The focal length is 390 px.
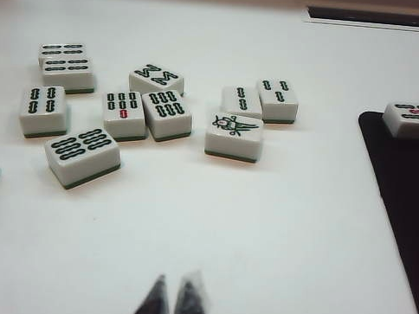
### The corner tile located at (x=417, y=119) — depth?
Close to 33.3 cm.

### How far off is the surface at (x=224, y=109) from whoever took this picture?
Roughly 33.5 cm.

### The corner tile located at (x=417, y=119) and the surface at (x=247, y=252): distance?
Around 19.8 cm.

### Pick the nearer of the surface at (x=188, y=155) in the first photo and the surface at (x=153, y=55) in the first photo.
The surface at (x=188, y=155) in the first photo is closer.

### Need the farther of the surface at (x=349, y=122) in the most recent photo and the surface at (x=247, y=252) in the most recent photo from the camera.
Looks like the surface at (x=349, y=122) in the most recent photo.

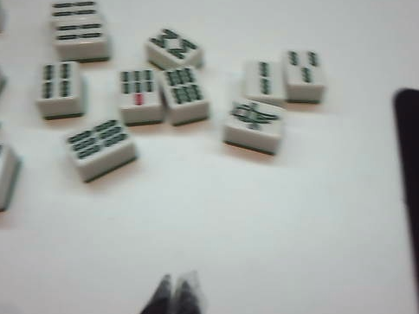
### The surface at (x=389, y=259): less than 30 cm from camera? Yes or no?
Yes

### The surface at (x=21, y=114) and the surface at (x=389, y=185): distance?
Straight line: 28.9 cm.

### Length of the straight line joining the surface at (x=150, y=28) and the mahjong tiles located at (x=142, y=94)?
That's roughly 11.3 cm.

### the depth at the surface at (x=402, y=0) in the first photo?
Roughly 63.1 cm from the viewpoint.

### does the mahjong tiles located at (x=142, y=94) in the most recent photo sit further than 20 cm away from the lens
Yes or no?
Yes

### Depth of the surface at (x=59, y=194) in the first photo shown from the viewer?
The camera is 27.1 cm from the surface at (x=59, y=194) in the first photo shown.

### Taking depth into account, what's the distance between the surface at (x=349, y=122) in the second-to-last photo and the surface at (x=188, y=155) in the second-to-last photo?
Around 16.0 cm.

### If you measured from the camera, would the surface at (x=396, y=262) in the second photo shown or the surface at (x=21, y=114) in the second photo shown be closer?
That would be the surface at (x=396, y=262) in the second photo shown.

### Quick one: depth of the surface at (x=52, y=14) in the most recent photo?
35.7 cm, roughly.

